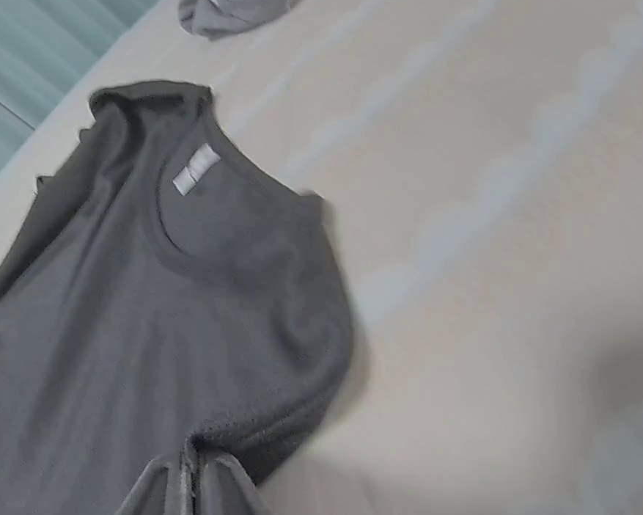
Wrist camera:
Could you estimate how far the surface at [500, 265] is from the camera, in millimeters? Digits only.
108
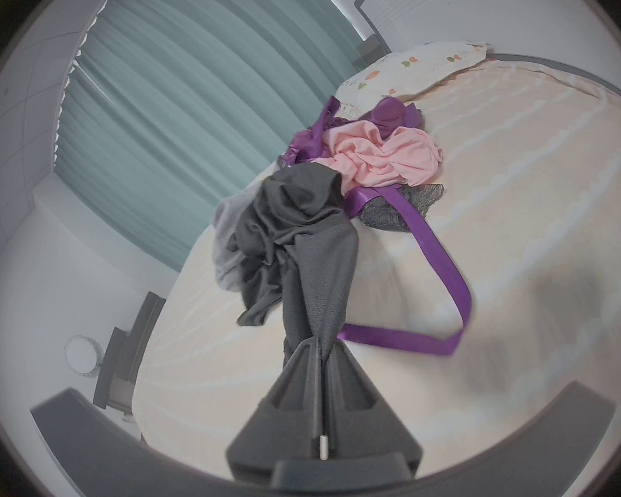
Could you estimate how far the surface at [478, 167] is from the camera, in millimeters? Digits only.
146
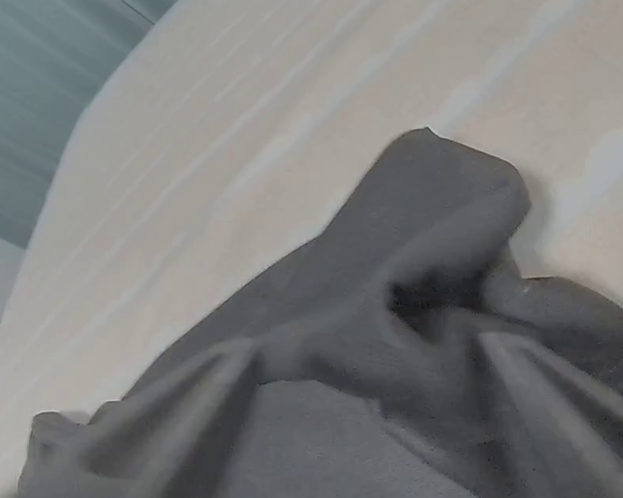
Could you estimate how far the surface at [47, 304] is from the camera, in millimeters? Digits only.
557
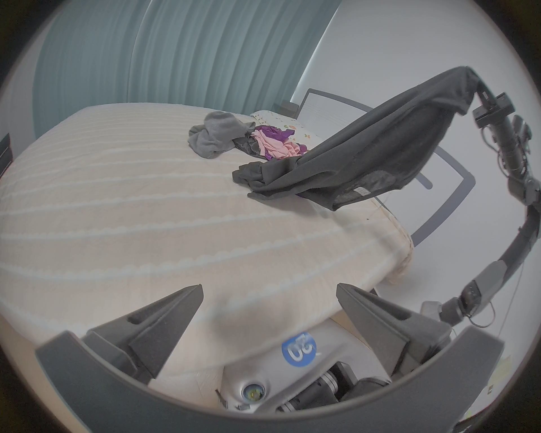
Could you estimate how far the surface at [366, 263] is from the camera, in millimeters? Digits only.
337
